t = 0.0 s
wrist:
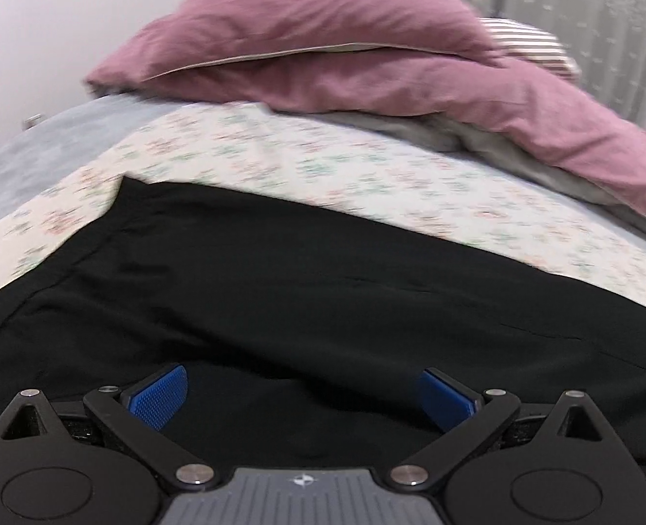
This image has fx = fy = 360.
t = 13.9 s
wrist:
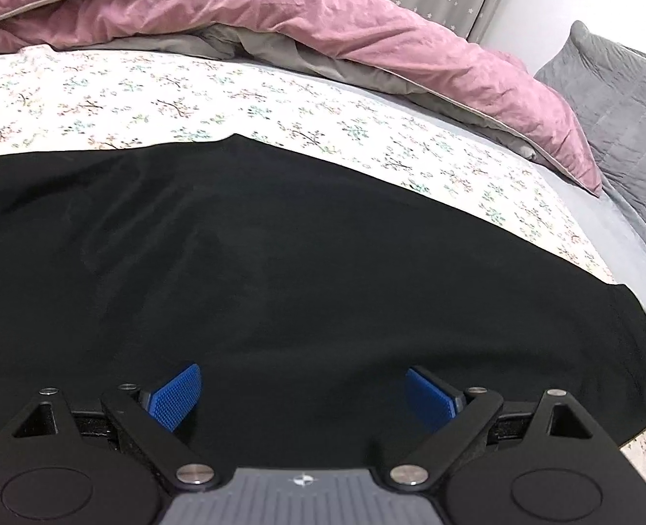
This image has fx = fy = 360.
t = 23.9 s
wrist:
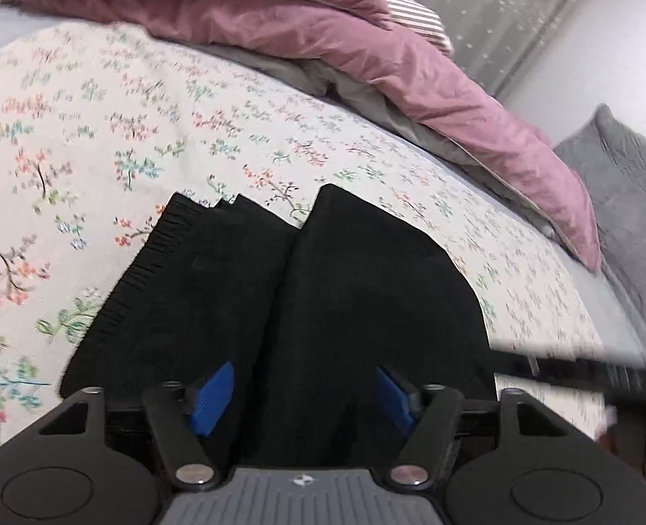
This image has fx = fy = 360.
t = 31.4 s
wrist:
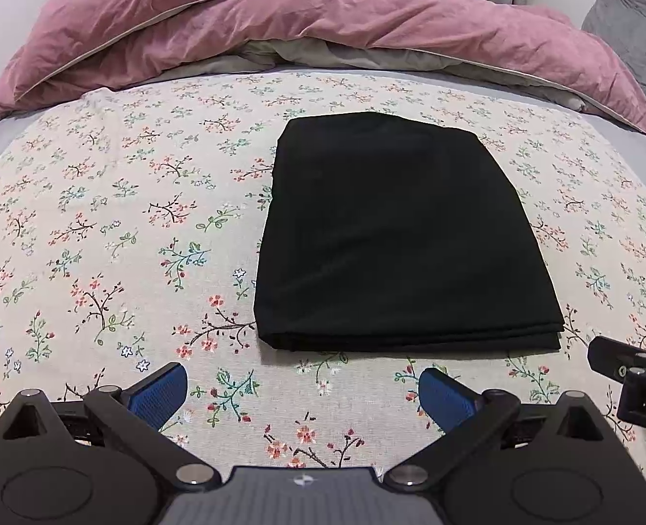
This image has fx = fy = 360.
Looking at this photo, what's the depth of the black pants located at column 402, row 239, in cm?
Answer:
26.1 centimeters.
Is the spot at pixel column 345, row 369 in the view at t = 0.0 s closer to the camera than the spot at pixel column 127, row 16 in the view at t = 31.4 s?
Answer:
Yes.
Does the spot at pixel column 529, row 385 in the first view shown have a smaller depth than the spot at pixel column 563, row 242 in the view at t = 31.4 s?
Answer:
Yes.
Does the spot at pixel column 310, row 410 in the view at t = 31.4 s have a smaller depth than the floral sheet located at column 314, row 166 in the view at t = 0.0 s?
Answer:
Yes.
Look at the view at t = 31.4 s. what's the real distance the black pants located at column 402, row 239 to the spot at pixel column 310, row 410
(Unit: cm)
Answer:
13.7 centimeters.
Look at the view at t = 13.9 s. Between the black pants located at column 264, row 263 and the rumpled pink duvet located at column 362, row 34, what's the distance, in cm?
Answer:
56.6 centimeters.
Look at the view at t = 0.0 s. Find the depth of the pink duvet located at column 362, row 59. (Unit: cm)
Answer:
56.2 centimeters.
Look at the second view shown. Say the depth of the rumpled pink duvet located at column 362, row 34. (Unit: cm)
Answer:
57.2 centimeters.
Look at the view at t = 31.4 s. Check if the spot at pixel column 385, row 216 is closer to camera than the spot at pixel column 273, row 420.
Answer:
No.
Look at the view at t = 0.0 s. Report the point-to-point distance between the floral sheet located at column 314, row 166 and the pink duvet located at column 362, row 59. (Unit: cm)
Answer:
27.3 centimeters.
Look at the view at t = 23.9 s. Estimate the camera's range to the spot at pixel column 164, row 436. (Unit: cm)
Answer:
6.6 centimeters.
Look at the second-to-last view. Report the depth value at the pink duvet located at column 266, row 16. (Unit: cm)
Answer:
53.0 centimeters.
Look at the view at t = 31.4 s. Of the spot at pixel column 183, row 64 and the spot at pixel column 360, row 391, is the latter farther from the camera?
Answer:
No.
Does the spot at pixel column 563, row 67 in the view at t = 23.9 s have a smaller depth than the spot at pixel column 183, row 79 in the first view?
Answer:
No.
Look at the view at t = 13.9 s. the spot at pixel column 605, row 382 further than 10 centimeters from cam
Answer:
Yes.
